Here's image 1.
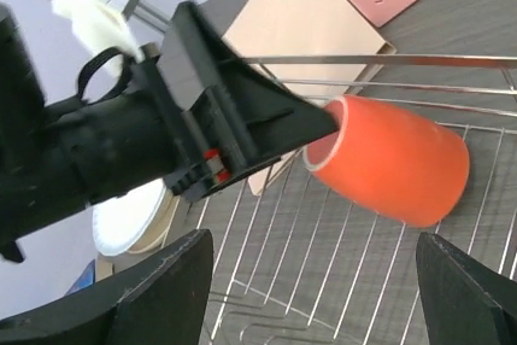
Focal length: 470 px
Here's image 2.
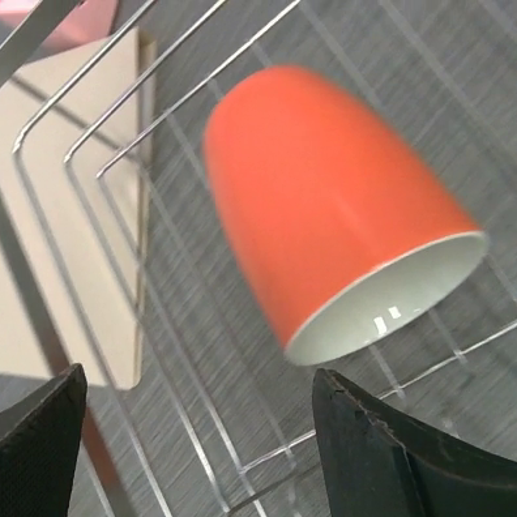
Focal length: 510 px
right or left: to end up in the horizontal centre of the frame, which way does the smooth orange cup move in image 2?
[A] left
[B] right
A
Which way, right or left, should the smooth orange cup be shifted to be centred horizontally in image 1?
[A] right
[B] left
B
